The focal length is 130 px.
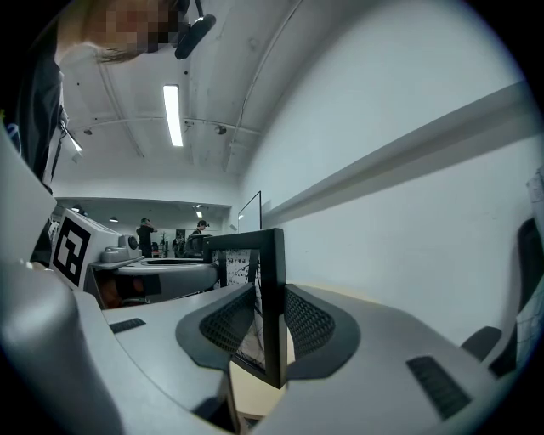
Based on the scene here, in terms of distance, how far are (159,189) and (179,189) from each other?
1.870 ft

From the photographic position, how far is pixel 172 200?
9.287ft

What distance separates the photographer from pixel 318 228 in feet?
3.470

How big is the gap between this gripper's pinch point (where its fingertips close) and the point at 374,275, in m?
0.824

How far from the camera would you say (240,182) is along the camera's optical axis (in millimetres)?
3452

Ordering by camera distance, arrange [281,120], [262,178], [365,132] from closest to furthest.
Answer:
[365,132] → [281,120] → [262,178]

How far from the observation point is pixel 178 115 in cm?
131.3

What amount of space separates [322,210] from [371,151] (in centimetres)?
58.5

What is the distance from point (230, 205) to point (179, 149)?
6.638 ft

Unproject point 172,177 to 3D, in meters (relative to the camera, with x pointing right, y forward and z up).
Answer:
(-2.594, 2.870, 1.101)

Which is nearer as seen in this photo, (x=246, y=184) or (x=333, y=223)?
(x=333, y=223)

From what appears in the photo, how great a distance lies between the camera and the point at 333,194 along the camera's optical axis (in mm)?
918

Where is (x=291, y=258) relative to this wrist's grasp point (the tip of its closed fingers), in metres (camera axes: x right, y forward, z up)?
(0.256, 1.288, -0.395)

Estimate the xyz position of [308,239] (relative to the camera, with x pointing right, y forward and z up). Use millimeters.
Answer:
(365, 1158, -189)

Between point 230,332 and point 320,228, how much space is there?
1064 mm

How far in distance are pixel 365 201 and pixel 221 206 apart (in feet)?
11.205

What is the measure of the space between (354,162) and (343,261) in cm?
64.4

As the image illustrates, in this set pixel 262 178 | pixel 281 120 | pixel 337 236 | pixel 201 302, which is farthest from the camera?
pixel 262 178

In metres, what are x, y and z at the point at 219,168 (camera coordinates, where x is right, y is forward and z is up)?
(-1.447, 3.425, 1.458)

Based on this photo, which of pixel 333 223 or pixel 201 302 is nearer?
pixel 201 302

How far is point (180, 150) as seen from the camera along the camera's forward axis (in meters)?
2.703

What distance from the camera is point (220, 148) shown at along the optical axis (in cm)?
269.9

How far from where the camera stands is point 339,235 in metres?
0.854

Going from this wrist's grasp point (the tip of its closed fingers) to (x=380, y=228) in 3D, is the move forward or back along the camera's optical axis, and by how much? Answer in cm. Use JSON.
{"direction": "forward", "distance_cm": 48.2}

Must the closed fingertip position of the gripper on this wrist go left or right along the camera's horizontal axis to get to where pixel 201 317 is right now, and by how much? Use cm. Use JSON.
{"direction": "left", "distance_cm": 2.8}

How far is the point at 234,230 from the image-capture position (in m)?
3.400

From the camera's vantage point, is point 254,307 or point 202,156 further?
point 202,156
